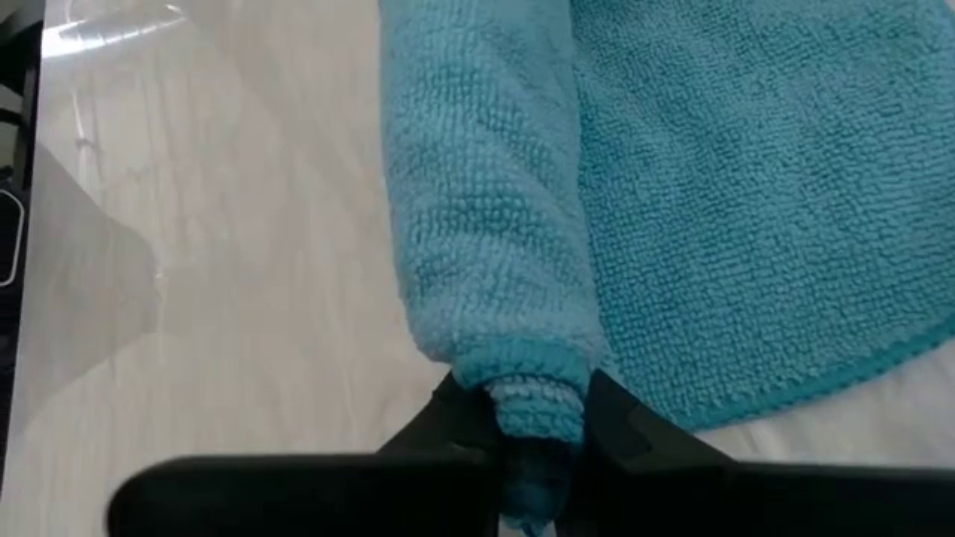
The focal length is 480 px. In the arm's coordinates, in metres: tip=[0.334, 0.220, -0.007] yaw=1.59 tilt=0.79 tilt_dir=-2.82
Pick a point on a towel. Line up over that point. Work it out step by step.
Towel: pixel (493, 224)
Going straight down, the gripper lands at: (527, 352)
Gap right in the image ≈ -0.001 m
Gap up in the image ≈ 0.018 m
Image right, in the arm's axes = (cos(yaw), sin(yaw)) = (cos(1.59), sin(1.59)) = (-0.019, 1.000)
Image up, in the arm's axes = (-sin(yaw), cos(yaw)) = (-1.000, -0.019)
Move = gap right × image right + gap up × image up = -0.001 × (-0.019, 1.000) + 0.018 × (-1.000, -0.019) = (-0.018, -0.001) m
Goal = tip + move = (0.334, 0.220) + (-0.018, -0.001) = (0.316, 0.219) m
Length of the move = √((-0.018)² + (-0.001)²) = 0.018 m
Lined up already (within 0.02 m)? 0.018 < 0.02, so yes
